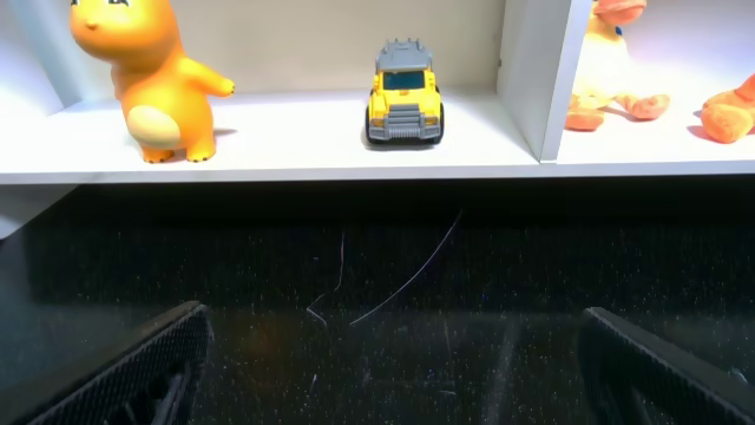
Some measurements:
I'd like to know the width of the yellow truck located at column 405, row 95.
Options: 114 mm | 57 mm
57 mm
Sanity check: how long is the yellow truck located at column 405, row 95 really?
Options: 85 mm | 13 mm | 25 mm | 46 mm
85 mm
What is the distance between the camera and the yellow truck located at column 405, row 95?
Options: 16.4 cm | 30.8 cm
30.8 cm
